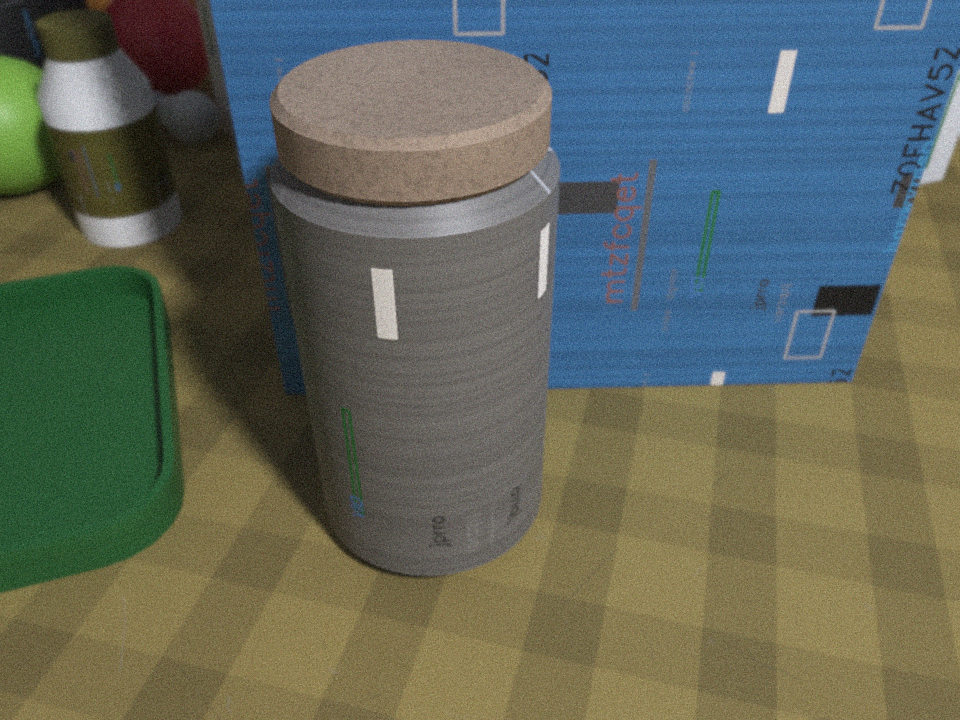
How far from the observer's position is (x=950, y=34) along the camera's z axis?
0.795 feet

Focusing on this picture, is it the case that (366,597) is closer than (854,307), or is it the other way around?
(366,597)

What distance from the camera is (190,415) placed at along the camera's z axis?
310mm

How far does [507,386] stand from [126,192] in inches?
10.12

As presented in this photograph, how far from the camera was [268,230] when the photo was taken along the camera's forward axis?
0.902 feet

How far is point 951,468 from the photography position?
288 millimetres

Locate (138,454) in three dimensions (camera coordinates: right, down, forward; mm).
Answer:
(-116, 32, 290)

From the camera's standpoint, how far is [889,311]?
1.179 ft

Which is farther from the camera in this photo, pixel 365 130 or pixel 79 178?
pixel 79 178

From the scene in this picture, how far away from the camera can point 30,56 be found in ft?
1.569

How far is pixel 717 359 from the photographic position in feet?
1.028

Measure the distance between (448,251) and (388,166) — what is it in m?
0.022

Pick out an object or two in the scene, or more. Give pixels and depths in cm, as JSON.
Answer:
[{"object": "bulb", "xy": [188, 115], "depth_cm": 47.3}, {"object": "ball", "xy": [162, 42], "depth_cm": 50.2}]

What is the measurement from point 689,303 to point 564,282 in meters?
0.045

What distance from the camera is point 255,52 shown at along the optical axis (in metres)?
0.240

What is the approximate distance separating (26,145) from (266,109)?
0.229 m

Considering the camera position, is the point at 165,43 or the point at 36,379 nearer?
the point at 36,379

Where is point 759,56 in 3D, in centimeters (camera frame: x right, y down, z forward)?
(8.0, -8.7, 24.5)
